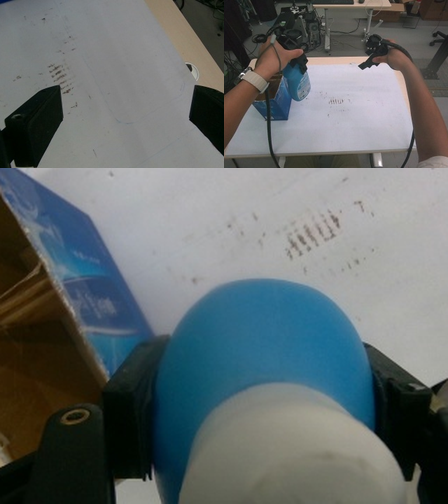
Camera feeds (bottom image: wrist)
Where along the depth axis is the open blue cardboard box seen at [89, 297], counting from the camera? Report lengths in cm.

23.9 centimeters

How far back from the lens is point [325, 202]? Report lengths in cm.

35.6 centimeters

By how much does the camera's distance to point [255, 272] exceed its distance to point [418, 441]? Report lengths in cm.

28.9 centimeters

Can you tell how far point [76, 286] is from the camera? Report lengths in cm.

22.7 centimeters

